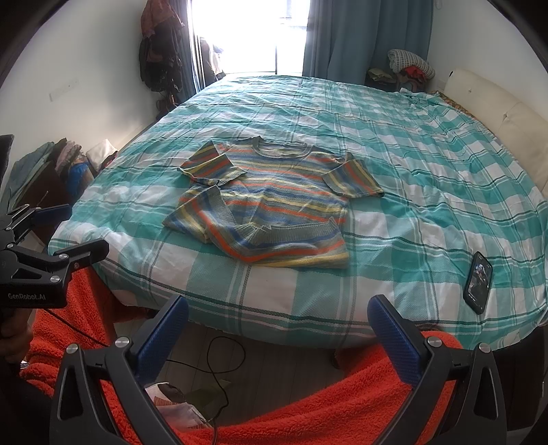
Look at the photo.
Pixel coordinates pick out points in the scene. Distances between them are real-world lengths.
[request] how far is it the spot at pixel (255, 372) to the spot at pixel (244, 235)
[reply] Estimated: 0.550 metres.
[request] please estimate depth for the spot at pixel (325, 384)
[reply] About 0.588 metres from the camera.
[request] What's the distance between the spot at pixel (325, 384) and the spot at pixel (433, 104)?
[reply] Estimated: 1.610 metres.
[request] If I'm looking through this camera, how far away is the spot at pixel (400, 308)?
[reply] About 0.287 metres from the camera.
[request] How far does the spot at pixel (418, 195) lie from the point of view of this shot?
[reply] 0.488 metres, roughly.
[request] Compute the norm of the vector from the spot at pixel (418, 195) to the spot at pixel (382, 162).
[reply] That's roughly 0.162 metres.
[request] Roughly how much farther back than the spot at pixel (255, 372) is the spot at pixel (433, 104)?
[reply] by 0.240 metres
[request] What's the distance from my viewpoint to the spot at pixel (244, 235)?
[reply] I'd estimate 0.348 metres.
